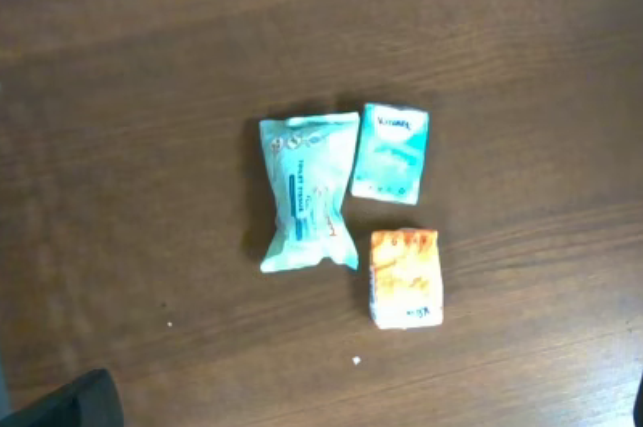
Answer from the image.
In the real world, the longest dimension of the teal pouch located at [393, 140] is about seven centimetres.
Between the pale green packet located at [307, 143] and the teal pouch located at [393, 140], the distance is seven centimetres.
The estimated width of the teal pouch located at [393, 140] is five centimetres.
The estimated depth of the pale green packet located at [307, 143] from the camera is forty centimetres.
